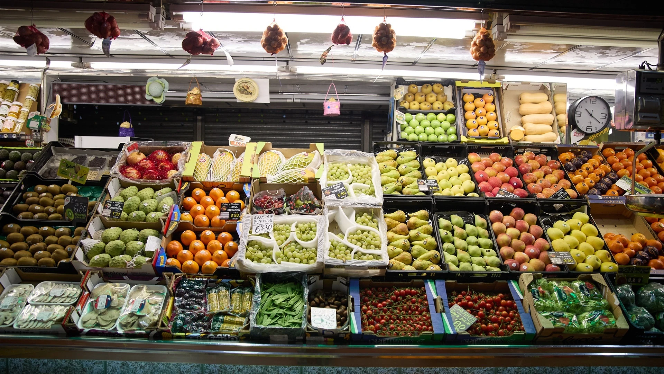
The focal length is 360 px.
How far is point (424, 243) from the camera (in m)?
3.242
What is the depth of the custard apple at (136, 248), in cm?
307.4
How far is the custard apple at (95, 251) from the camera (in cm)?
307.4
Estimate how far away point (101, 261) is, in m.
2.982
